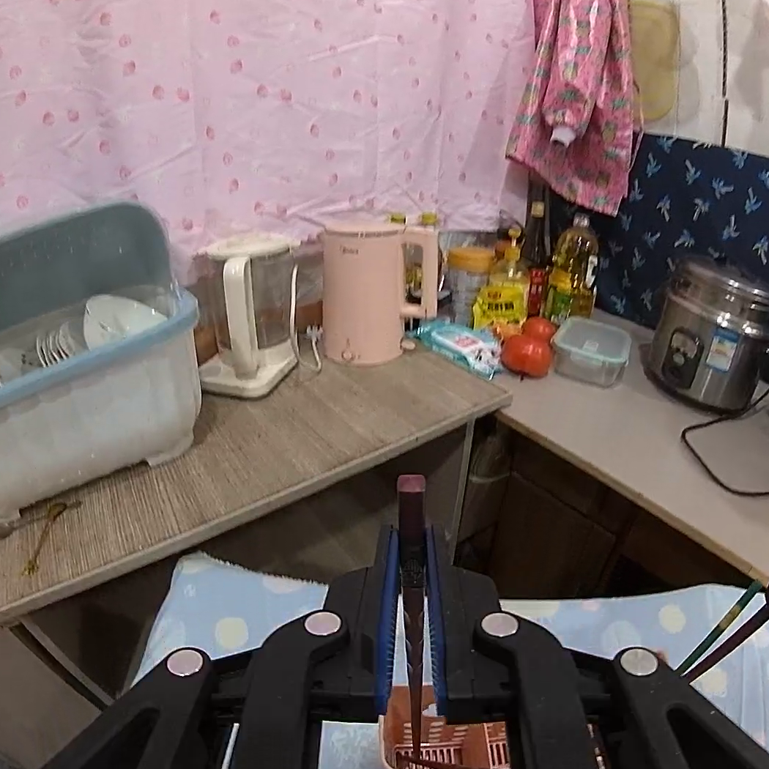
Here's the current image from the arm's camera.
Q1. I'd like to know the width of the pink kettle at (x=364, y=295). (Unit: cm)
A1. 18.5 cm

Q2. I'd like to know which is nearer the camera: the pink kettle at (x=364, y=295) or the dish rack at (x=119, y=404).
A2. the dish rack

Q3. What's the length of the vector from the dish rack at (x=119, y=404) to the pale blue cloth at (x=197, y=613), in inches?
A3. 9.3 in

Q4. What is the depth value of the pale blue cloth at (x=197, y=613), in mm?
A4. 387 mm

